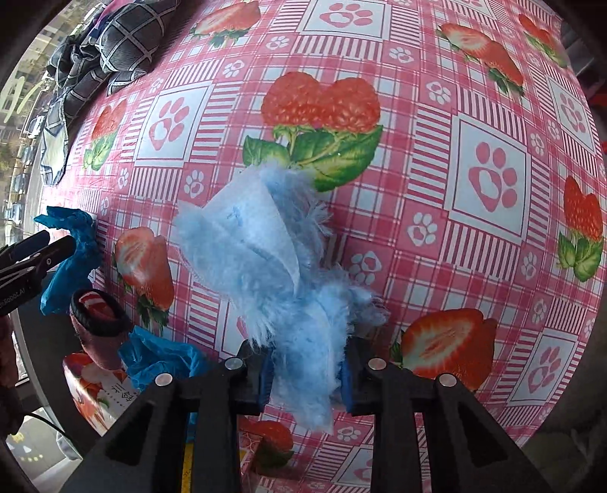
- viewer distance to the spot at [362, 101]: 110mm
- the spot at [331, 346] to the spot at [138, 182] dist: 181mm
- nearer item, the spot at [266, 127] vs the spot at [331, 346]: the spot at [331, 346]
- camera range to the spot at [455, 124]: 101mm
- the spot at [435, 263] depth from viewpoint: 112mm
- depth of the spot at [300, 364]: 86mm
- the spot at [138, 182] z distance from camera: 143mm
